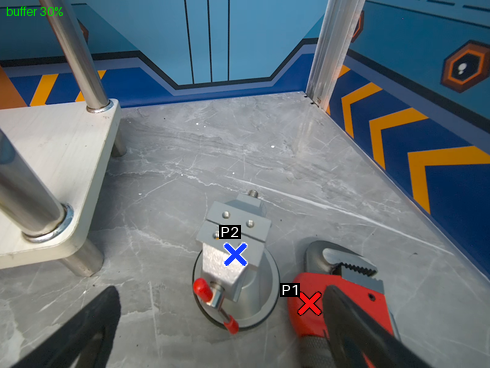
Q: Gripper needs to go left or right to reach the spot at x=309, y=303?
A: right
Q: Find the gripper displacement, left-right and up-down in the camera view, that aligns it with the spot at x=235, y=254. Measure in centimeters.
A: 0.9 cm to the right, then 0.6 cm up
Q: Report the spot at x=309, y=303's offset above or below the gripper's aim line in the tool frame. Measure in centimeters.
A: 5.2 cm down
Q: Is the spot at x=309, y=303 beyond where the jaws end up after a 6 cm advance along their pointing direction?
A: nope
